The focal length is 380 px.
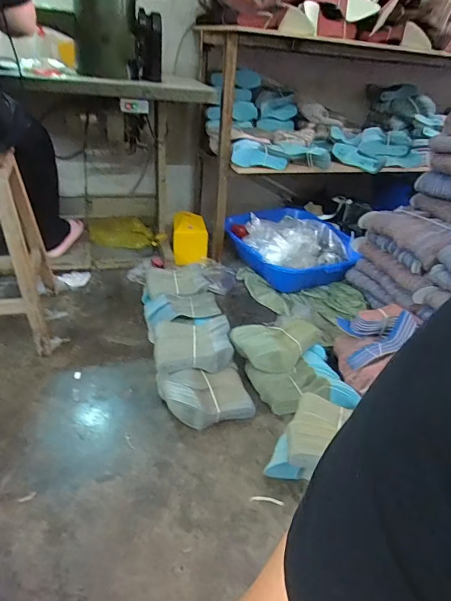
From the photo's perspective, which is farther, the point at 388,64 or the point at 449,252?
the point at 388,64

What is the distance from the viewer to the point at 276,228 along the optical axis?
1.668 metres

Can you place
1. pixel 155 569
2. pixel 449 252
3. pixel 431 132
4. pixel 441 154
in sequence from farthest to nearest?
1. pixel 431 132
2. pixel 441 154
3. pixel 449 252
4. pixel 155 569

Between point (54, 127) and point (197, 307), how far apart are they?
0.990 meters

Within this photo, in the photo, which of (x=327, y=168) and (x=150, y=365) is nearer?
(x=150, y=365)

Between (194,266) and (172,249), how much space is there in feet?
0.954

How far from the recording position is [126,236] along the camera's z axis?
6.606ft

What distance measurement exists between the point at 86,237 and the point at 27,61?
0.719 m

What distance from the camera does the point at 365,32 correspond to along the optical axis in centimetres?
140.1

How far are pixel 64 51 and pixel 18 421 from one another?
4.223 feet

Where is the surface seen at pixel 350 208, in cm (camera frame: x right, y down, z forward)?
(64.7, -47.6, 199.9)

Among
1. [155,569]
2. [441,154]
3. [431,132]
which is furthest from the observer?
[431,132]

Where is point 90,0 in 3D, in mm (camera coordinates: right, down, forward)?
(-437, -975, 1249)

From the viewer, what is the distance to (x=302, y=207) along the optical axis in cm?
201.4

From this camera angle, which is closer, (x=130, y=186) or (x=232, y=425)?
(x=232, y=425)

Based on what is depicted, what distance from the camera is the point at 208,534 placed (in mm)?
830

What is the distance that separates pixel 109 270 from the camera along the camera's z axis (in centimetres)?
171.8

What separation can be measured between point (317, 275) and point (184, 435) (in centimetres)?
86.3

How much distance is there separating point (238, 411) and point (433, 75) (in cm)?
169.3

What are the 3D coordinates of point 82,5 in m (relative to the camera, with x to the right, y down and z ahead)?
(-0.469, -0.964, 1.257)

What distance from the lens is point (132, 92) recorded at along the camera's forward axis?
132.9 centimetres

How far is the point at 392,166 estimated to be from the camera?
5.631 feet

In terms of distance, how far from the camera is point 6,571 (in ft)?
2.442
